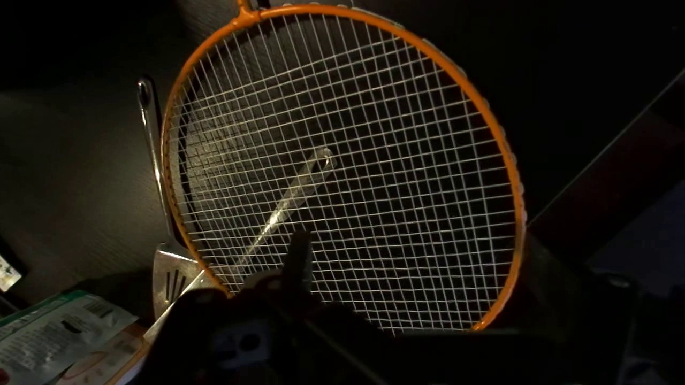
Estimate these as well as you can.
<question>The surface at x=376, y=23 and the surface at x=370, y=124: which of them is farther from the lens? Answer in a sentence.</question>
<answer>Of the surface at x=376, y=23 and the surface at x=370, y=124, the more remote from the camera is the surface at x=370, y=124.</answer>
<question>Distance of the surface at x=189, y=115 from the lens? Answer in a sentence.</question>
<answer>Along the camera's viewing axis, the surface at x=189, y=115 is 32.4 centimetres out.</answer>
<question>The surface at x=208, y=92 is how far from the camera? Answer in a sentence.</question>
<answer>Along the camera's viewing axis, the surface at x=208, y=92 is 31.1 centimetres out.</answer>
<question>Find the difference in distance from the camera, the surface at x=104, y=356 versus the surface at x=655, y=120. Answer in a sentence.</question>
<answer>Along the viewing axis, the surface at x=104, y=356 lies beyond the surface at x=655, y=120 by 21.2 centimetres.</answer>
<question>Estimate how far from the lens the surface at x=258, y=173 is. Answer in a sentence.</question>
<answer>From where the picture was taken, the surface at x=258, y=173 is about 32.6 centimetres away.</answer>
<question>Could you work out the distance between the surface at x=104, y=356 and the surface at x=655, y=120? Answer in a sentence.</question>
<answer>The surface at x=104, y=356 and the surface at x=655, y=120 sit about 52.6 centimetres from each other.</answer>
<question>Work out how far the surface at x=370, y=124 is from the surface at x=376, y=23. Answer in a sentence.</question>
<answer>From the surface at x=370, y=124 to the surface at x=376, y=23 it is 6.7 centimetres.</answer>
